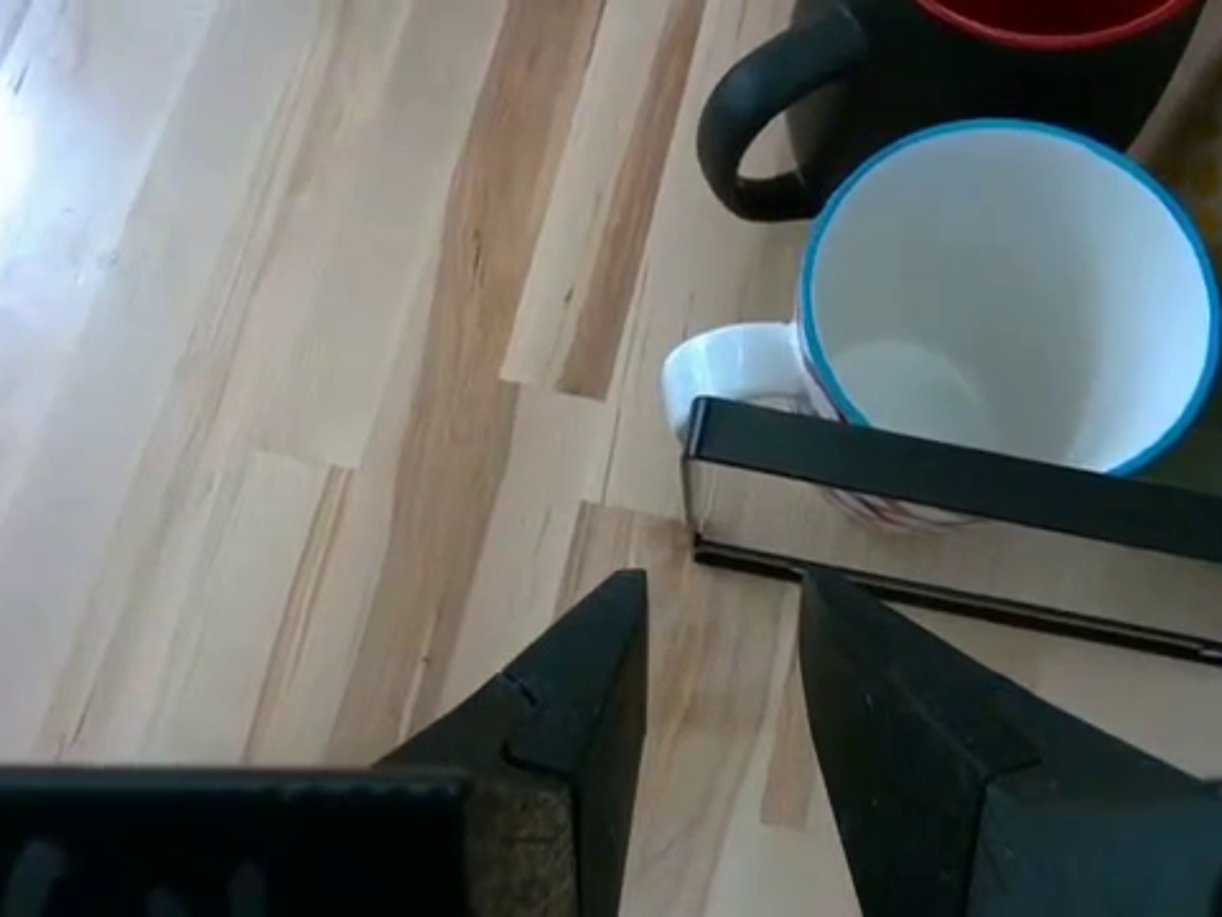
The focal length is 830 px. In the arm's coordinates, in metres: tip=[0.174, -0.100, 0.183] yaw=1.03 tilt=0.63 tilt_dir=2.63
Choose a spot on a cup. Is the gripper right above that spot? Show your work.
Cup: at (1001, 329)
Where the gripper would land: (704, 670)
Error right in the image ≈ 0.083 m
Error up in the image ≈ 0.089 m
Image right, in the arm's axes = (cos(yaw), sin(yaw)) = (cos(1.03), sin(1.03)) = (0.515, 0.857)
Image up, in the arm's axes = (-sin(yaw), cos(yaw)) = (-0.857, 0.515)
Move = error right × image right + error up × image up = 0.083 × (0.515, 0.857) + 0.089 × (-0.857, 0.515) = (-0.034, 0.117) m
Target = tip + move = (0.174, -0.100) + (-0.034, 0.117) = (0.140, 0.017) m
Length of the move = √((-0.034)² + 0.117²) = 0.122 m
Lined up (within 0.02 m)? 0.122 ≥ 0.02, so no
